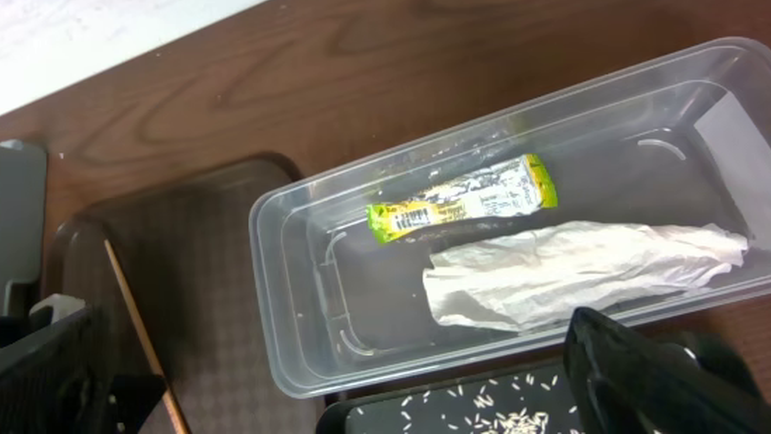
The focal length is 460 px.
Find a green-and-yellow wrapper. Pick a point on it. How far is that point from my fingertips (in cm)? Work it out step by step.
Where the fingertips would meet: pixel (333, 346), depth ≈ 9.5 cm
Green-and-yellow wrapper: pixel (464, 195), depth ≈ 33.4 cm
Forward = object depth − fingertip depth = 33.4 − 9.5 = 23.9 cm
Right of the fingertips ≈ 9.5 cm
Down from the fingertips ≈ -2.2 cm
Total distance = √(forward² + right² + down²) = √(23.9² + 9.5² + (-2.2)²) = 25.8 cm
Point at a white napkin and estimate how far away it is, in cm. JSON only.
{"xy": [576, 267], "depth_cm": 30.7}
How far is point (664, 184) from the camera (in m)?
0.324
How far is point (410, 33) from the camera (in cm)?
43.4
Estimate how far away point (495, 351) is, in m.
0.309
